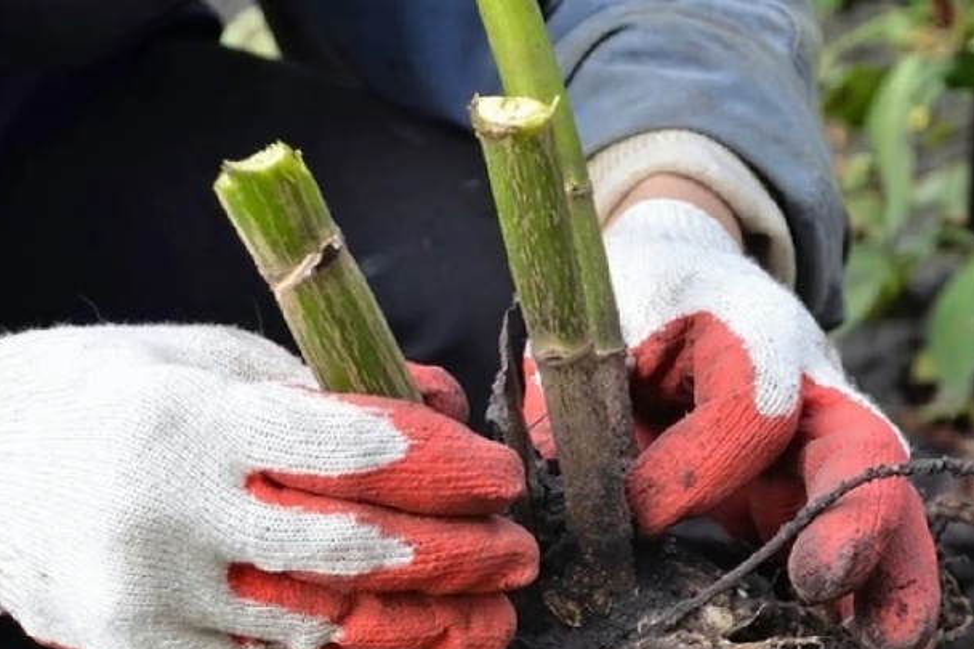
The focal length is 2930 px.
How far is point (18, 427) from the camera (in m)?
0.785
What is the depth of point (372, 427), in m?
0.778
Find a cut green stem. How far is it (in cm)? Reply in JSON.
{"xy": [563, 335], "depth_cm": 82.2}
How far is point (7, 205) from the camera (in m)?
1.040
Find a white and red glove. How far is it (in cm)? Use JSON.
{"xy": [196, 505], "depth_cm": 77.1}
